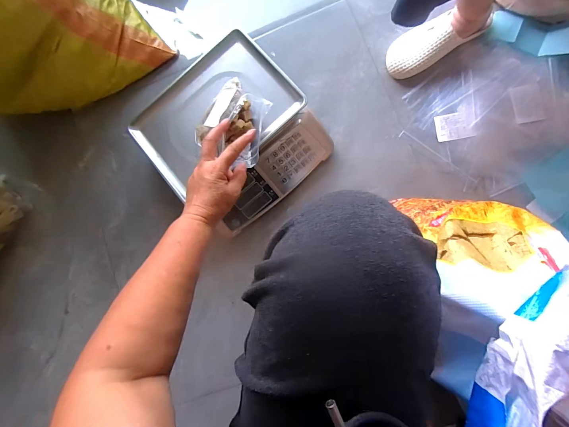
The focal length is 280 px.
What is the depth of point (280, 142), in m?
0.593
